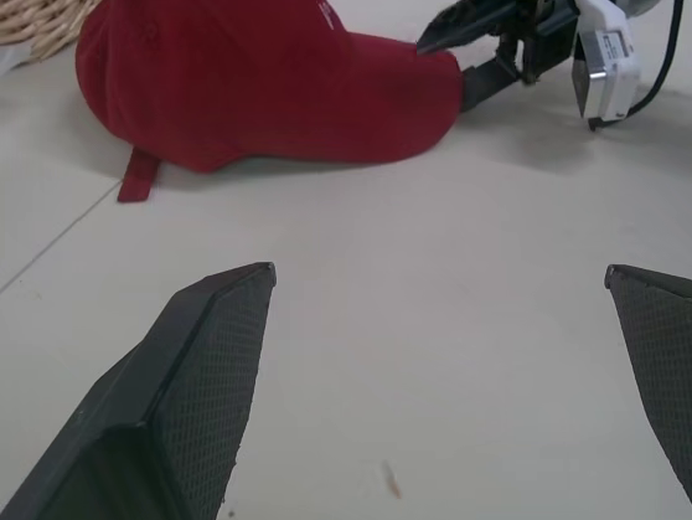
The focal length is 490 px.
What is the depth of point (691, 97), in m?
0.376
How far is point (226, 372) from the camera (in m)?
0.075
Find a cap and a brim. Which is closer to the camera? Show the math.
Cap: pixel (218, 60), depth ≈ 26.4 cm
Brim: pixel (394, 104), depth ≈ 31.3 cm
Comparison: 26.4 < 31.3
Closer: cap
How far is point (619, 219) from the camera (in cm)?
27.9
